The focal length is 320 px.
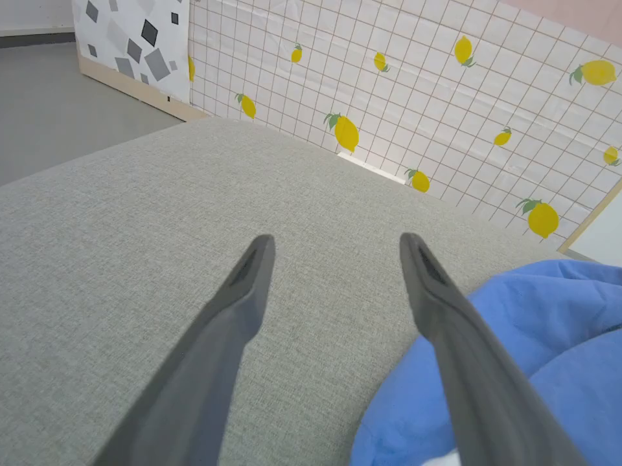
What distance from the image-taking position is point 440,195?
2.884 feet

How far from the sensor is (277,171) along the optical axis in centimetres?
35.0

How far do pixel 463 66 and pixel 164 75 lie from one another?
3.079 ft

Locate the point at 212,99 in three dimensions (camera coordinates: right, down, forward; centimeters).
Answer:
(-32.6, -44.2, 103.9)

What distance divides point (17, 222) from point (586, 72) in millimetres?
949

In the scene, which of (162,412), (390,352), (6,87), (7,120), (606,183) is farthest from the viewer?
(6,87)

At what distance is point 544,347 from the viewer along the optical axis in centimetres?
21.7

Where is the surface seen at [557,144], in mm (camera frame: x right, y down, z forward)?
(584, -211, 703)

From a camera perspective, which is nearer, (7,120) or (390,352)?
(390,352)

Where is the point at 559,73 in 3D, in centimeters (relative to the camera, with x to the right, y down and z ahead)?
(54.1, -34.8, 63.5)

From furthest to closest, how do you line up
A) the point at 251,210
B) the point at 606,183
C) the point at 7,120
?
the point at 7,120, the point at 606,183, the point at 251,210

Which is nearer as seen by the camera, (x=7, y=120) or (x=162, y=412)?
(x=162, y=412)

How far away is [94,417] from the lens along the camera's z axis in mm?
151

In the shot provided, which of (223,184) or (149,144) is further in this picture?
(149,144)

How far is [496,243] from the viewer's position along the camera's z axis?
34.3 cm

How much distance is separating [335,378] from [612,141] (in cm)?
86.6

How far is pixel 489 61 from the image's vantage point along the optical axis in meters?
0.678

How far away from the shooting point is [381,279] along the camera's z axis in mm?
252

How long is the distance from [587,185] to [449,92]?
0.406 meters

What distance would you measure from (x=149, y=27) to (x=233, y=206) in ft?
3.433

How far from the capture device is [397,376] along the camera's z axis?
174mm

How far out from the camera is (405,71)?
0.759m

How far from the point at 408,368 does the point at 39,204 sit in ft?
0.955
